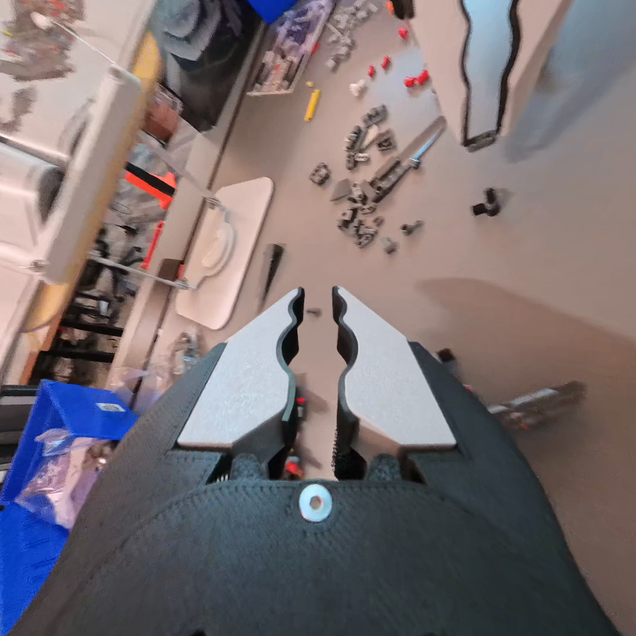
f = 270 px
Query: The surface at column 613, row 148 — depth? [centimetres] Digits only.
Result: 15.6
Query: distance from camera to the surface at column 34, row 142? [centimetres] Digits only.
Result: 23.6
Query: quick q: the surface at column 495, row 29 farther from cam than the surface at column 550, row 489? True or false?
Result: True
Query: Depth reading at the surface at column 258, row 103? [centimetres] Digits only.
Result: 45.9
Query: Is the gap between the camera and the surface at column 536, row 86 smaller than 40 cm? True or false?
Result: True
Query: The surface at column 139, row 494 is how far from the camera? [centimetres] Digits only.
Result: 5.4
